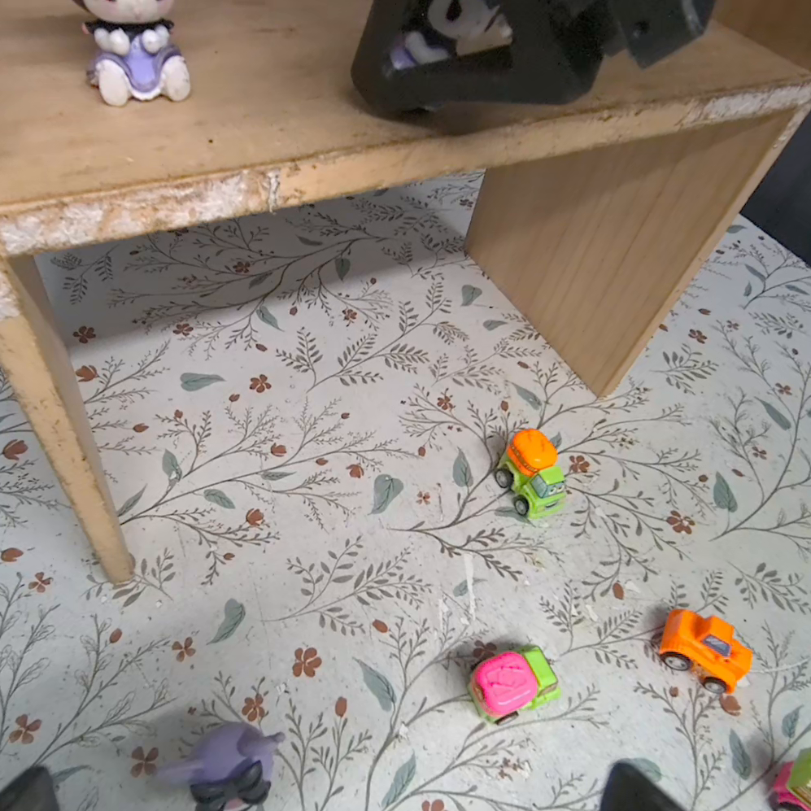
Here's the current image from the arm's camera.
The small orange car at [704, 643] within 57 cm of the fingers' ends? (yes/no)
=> Yes
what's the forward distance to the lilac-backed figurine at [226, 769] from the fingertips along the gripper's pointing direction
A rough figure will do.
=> ~9 cm
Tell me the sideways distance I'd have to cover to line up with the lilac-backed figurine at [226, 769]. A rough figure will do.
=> Left: 4 cm
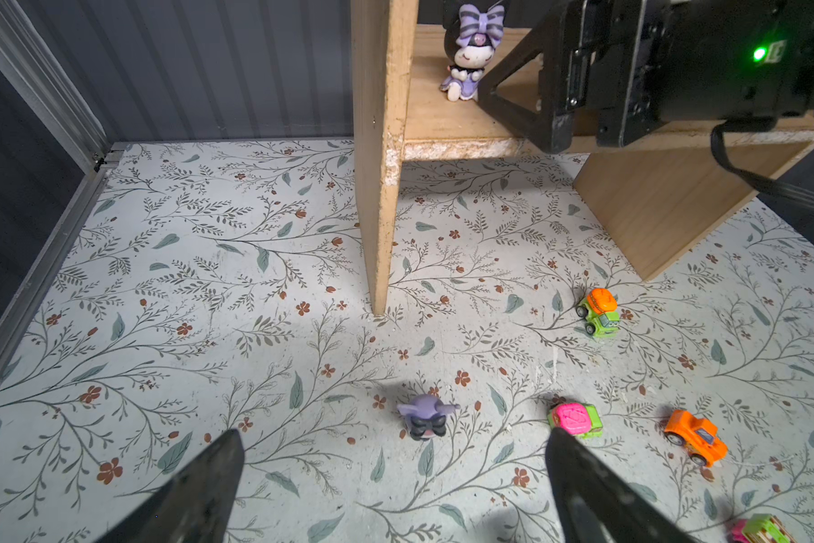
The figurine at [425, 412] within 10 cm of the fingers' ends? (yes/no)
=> No
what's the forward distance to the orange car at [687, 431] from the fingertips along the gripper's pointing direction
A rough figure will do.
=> ~14 cm
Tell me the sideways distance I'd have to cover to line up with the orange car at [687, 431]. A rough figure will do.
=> Right: 29 cm
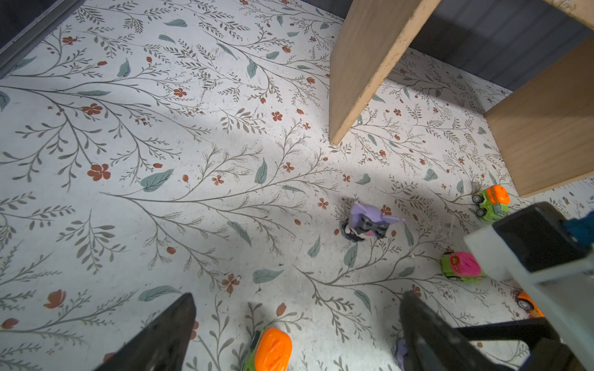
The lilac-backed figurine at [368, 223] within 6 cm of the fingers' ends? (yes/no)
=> No
